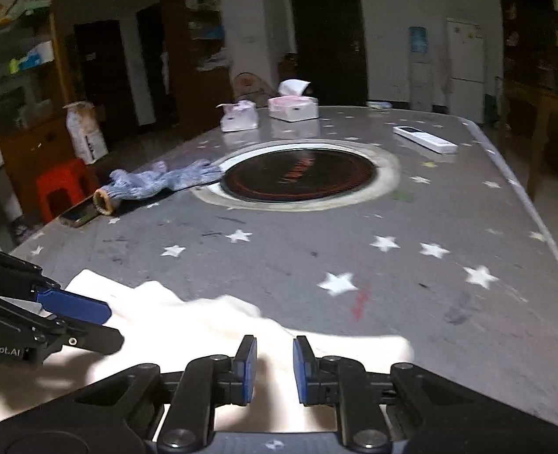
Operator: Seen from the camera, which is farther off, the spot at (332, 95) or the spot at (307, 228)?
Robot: the spot at (332, 95)
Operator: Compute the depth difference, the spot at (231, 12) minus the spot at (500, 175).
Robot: about 3.23 metres
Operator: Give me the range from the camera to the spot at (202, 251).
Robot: about 0.31 metres
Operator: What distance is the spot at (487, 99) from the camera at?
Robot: about 3.60 metres
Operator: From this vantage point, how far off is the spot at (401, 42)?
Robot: about 3.96 metres
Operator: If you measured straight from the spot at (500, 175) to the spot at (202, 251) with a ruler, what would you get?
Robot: about 0.46 metres
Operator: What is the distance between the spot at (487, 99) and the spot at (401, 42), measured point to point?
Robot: about 1.45 metres
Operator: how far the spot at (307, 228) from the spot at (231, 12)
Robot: about 4.47 metres
